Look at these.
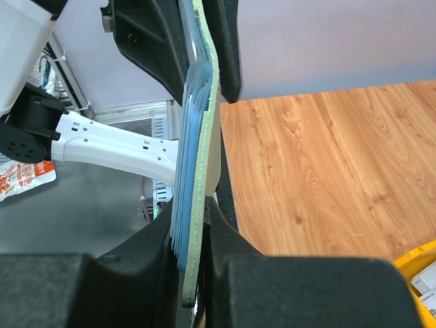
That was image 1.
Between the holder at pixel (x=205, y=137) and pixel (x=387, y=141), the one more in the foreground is the holder at pixel (x=205, y=137).
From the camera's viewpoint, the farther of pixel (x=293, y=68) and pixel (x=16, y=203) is pixel (x=293, y=68).
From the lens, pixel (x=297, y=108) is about 0.754 metres away.
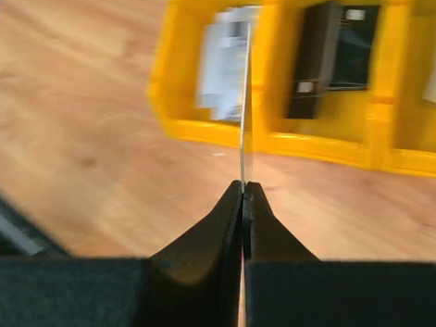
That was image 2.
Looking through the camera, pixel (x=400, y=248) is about 0.372 metres away.
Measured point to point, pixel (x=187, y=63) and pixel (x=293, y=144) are 0.162 metres apart.
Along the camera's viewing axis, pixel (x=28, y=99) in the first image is 0.396 metres out.
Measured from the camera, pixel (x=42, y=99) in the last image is 0.625 metres away.
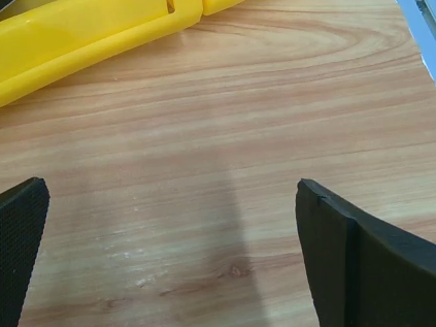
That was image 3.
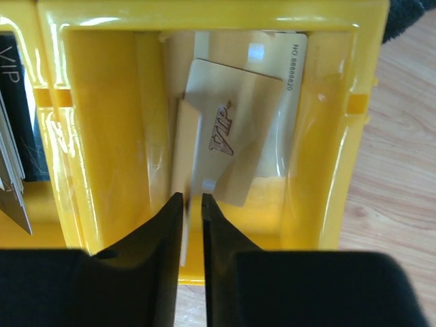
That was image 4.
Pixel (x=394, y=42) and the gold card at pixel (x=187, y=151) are 0.133 metres apart.
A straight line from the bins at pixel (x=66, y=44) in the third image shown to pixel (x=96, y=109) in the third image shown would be 0.040 metres long.
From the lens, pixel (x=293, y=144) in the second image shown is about 0.391 metres away.
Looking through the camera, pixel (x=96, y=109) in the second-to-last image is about 0.200 metres away.
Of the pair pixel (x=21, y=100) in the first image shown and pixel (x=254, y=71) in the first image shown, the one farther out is pixel (x=254, y=71) in the first image shown.
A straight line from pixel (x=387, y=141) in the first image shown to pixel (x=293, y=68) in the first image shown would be 0.272 metres long.
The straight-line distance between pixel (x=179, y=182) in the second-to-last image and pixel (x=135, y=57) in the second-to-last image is 0.067 metres.
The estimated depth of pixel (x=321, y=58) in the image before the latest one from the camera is 0.247 metres.
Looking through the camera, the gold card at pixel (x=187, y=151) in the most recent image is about 0.169 metres away.
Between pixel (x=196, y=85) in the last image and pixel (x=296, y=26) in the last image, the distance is 0.078 metres.
